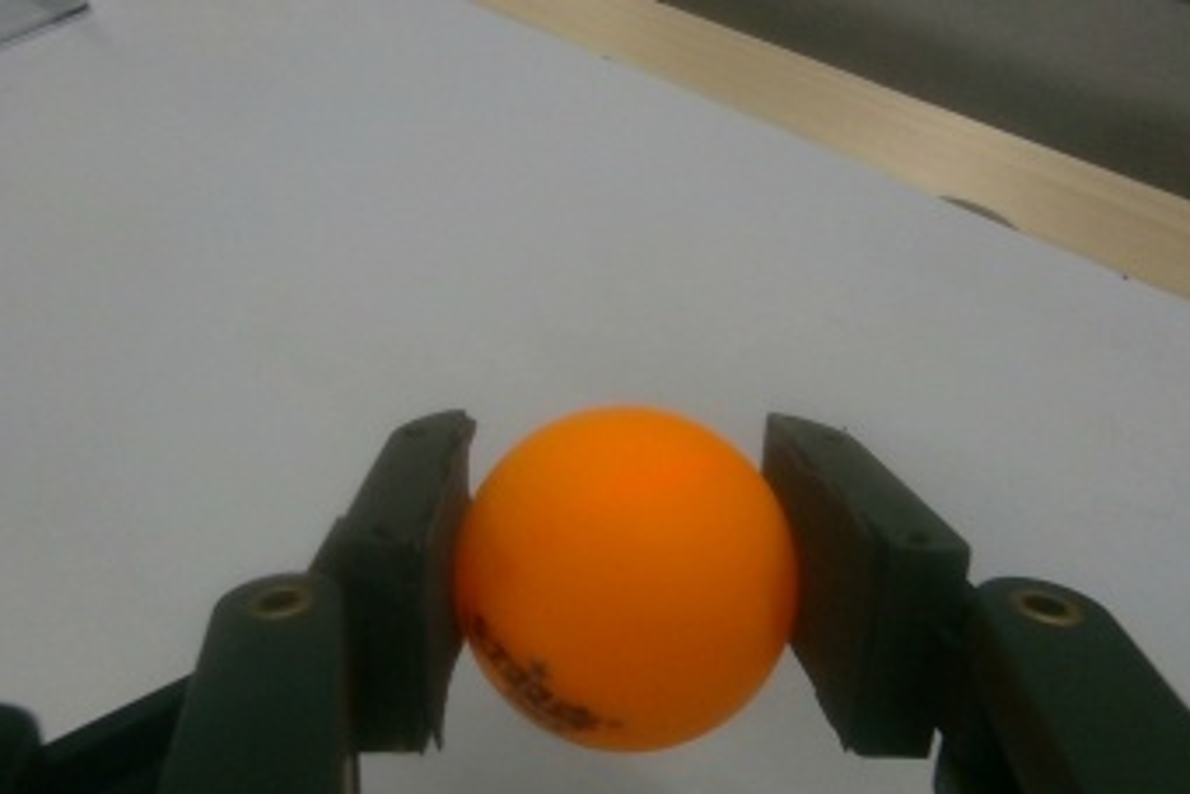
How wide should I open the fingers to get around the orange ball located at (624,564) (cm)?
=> Probably around 3.5 cm.
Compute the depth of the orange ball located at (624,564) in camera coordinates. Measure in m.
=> Depth: 0.071 m.
